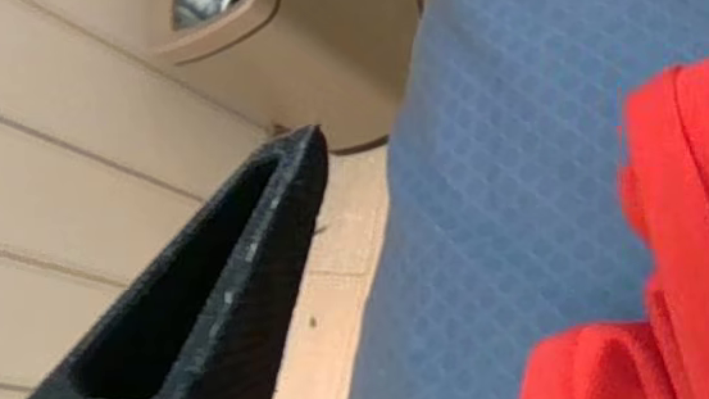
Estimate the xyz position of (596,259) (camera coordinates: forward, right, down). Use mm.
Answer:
(221, 66, 16)

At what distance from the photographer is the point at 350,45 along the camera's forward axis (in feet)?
3.242

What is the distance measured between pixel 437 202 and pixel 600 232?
0.061m

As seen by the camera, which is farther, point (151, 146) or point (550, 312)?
point (151, 146)

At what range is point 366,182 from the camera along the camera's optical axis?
43.84 inches

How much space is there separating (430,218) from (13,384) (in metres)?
0.807

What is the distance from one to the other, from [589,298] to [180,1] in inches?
33.07

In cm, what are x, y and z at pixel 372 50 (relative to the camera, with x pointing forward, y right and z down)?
(101.9, 2.6, -17.7)

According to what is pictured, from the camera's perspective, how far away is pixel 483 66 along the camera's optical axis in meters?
0.266

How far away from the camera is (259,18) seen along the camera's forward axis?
899 mm

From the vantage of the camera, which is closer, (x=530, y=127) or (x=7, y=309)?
(x=530, y=127)

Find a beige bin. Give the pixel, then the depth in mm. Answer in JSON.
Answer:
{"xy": [271, 12], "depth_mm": 899}

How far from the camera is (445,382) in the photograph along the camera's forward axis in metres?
0.243

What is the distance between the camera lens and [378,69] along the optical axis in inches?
40.29

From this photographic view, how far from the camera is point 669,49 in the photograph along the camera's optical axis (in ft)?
0.697

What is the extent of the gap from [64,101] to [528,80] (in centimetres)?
81.5

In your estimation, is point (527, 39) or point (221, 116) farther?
point (221, 116)

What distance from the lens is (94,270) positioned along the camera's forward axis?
102.0 cm
